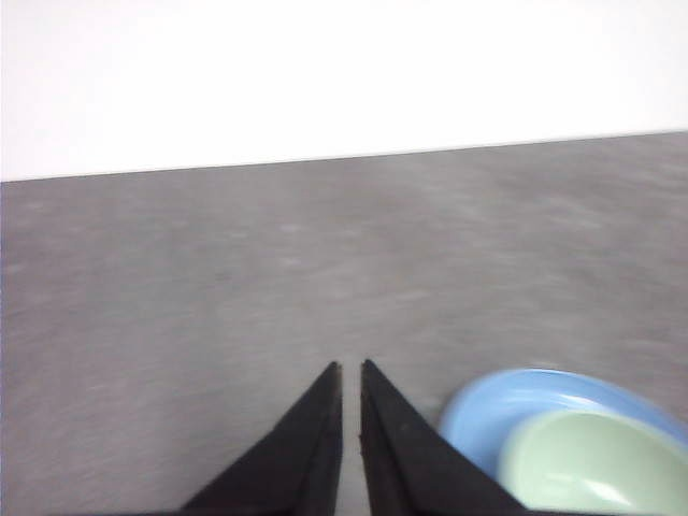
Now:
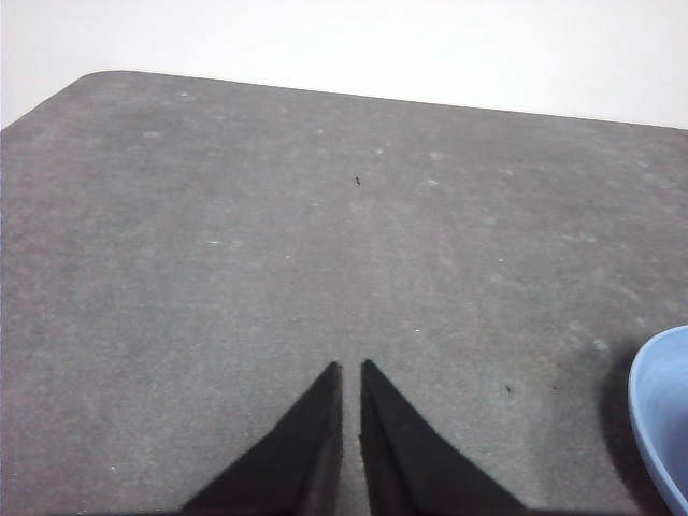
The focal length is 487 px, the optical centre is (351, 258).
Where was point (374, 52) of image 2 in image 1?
[219, 128]
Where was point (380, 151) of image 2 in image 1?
[242, 234]
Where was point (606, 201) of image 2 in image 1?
[433, 247]
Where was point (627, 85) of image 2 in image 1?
[443, 120]
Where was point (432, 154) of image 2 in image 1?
[288, 227]
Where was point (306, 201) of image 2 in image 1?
[179, 314]
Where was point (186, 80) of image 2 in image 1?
[34, 182]
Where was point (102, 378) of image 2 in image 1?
out of view
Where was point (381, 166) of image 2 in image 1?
[243, 253]
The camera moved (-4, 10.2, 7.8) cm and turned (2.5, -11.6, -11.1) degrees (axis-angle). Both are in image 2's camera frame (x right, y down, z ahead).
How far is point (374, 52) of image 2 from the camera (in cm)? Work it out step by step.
In image 1: (219, 128)
Lens distortion: small
Corrected for the turn = (219, 128) rotated by (-2.5, 11.6, 11.1) degrees = (345, 141)
Shift in y = 141 − 52 = 89 px
Pixels from centre = 141 − 258 = -117 px
Depth = (focal length × move down − pixels from centre × move ahead) ÷ shift = (487 × 10.2 − (-117) × 7.8) ÷ 89 = (4967.4 − (-912.6)) ÷ 89 = 5880 ÷ 89 = 66.1 cm
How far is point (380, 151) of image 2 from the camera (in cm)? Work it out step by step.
In image 1: (242, 234)
Lens distortion: small
Corrected for the turn = (242, 234) rotated by (-2.5, 11.6, 11.1) degrees = (346, 245)
Shift in y = 245 − 151 = 94 px
Pixels from centre = 245 − 258 = -13 px
Depth = (focal length × move down − pixels from centre × move ahead) ÷ shift = (487 × 10.2 − (-13) × 7.8) ÷ 94 = (4967.4 − (-101.4)) ÷ 94 = 5068.8 ÷ 94 = 53.9 cm
